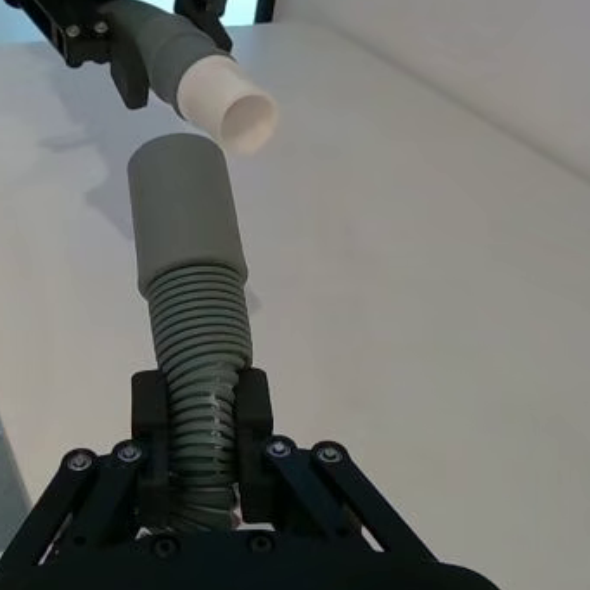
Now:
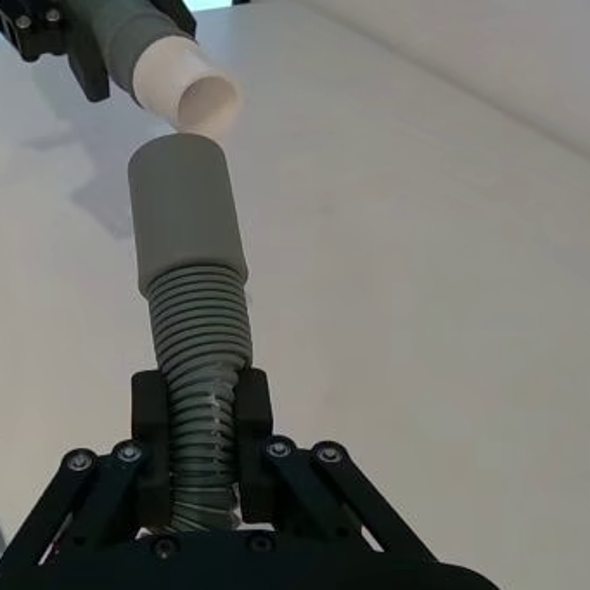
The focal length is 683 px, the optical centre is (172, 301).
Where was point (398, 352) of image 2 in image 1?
[417, 364]
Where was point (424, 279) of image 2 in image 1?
[442, 297]
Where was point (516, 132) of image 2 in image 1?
[531, 161]
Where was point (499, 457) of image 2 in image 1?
[514, 469]
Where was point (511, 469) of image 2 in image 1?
[526, 481]
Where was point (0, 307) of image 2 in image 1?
[31, 300]
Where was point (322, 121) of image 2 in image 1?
[343, 141]
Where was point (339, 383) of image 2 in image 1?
[360, 391]
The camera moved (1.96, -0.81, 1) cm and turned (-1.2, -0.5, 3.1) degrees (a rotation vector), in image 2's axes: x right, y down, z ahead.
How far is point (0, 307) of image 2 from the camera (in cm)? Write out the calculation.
Same point in image 1: (31, 300)
Lens distortion: small
With the camera's turn undone = (31, 300) rotated by (1.2, 0.5, -3.1) degrees = (37, 293)
Shift in x = 37 - 0 = 37 px
Pixels from centre = 37 - 172 = -135 px
Depth = (focal length · move right - pixels from centre · move ahead) / shift = (683 · 1.96 - (-135) · 1) / 37 = (1338.68 - (-135)) / 37 = 1473.68 / 37 = 39.8 cm
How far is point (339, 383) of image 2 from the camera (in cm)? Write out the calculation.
Same point in image 1: (360, 391)
Lens distortion: small
With the camera's turn undone = (360, 391) rotated by (1.2, 0.5, -3.1) degrees = (370, 366)
Shift in x = 370 - 339 = 31 px
Pixels from centre = 370 - 172 = 198 px
Depth = (focal length · move right - pixels from centre · move ahead) / shift = (683 · 1.96 - 198 · 1) / 31 = (1338.68 - 198) / 31 = 1140.68 / 31 = 36.8 cm
